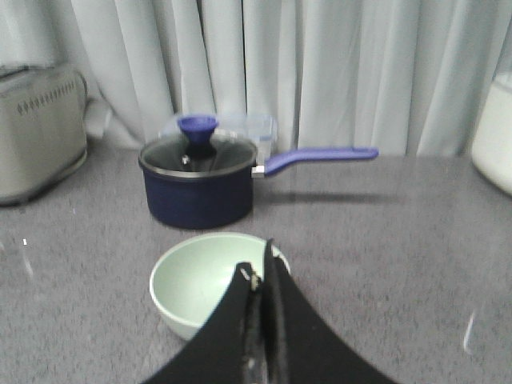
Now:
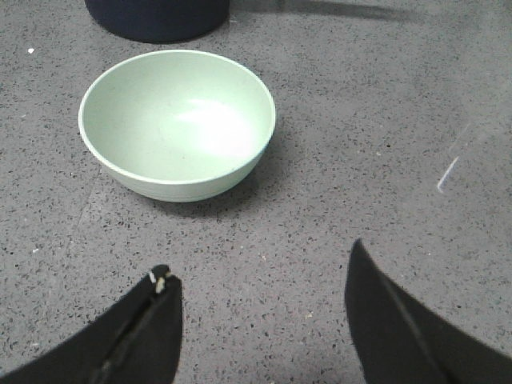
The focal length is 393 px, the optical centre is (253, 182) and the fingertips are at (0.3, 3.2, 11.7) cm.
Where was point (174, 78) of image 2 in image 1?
[214, 253]
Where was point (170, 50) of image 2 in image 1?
[213, 234]
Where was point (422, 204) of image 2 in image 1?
[420, 344]
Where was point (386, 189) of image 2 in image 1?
[388, 333]
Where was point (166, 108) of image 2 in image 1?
[208, 276]
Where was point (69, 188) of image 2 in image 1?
[133, 342]
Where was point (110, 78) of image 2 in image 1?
[171, 256]
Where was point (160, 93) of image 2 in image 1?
[204, 265]
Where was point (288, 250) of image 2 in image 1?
out of view
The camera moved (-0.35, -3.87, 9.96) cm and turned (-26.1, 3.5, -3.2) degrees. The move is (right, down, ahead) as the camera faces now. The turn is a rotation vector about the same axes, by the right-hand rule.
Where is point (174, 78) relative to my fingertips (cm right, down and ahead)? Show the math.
Same point in image 1: (214, 253)
Lens distortion: small
With the camera's turn undone = (214, 253) rotated by (26.1, -3.5, 3.2) degrees = (189, 67)
Parallax in x = 189 − 174 = 15 px
Pixels from centre = 189 − 253 = -64 px
Depth = (focal length × move right − pixels from centre × move ahead) ÷ parallax = (393 × (-0.35) − (-64) × 9.96) ÷ 15 = (-137.55 − (-637.44)) ÷ 15 = 499.89 ÷ 15 = 33.3 cm
Right of the camera = (x − centre x) × depth ÷ focal length = (174 − 253) × 33.3 ÷ 393 = -6.7 cm
Down from the camera = (y − centre y) × depth ÷ focal length = (78 − 182) × 33.3 ÷ 393 = -8.8 cm
Offset = (right, down, depth) − fingertips = (-6.7, -8.8, 33.3) − (0.3, 3.2, 11.7) = (-7.0, -12.0, 21.6) cm
Would the fingertips close on that exact spot? no
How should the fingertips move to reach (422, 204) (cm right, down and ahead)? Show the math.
Same point in image 1: (420, 344)
Lens distortion: small
With the camera's turn undone = (420, 344) rotated by (26.1, -3.5, 3.2) degrees = (377, 163)
Parallax in x = 377 − 422 = -45 px
Pixels from centre = 377 − 253 = 124 px
Depth = (focal length × move right − pixels from centre × move ahead) ÷ parallax = (393 × (-0.35) − 124 × 9.96) ÷ (-45) = (-137.55 − 1235.04) ÷ (-45) = -1372.59 ÷ (-45) = 30.5 cm
Right of the camera = (x − centre x) × depth ÷ focal length = (422 − 253) × 30.5 ÷ 393 = 13.1 cm
Down from the camera = (y − centre y) × depth ÷ focal length = (204 − 182) × 30.5 ÷ 393 = 1.7 cm
Offset = (right, down, depth) − fingertips = (13.1, 1.7, 30.5) − (0.3, 3.2, 11.7) = (12.8, -1.5, 18.8) cm
Would the fingertips close on that exact spot? no
